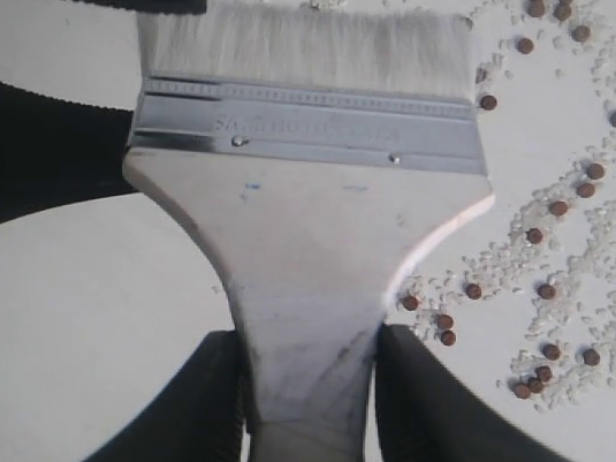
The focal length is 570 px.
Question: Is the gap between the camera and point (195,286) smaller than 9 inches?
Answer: no

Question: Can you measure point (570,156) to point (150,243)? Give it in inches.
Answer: 8.8 inches

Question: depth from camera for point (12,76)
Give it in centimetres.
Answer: 31.9 centimetres

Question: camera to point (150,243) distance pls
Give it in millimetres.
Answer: 315 millimetres

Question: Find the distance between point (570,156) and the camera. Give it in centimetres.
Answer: 28.0 centimetres

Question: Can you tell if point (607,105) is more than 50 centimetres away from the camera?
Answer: no

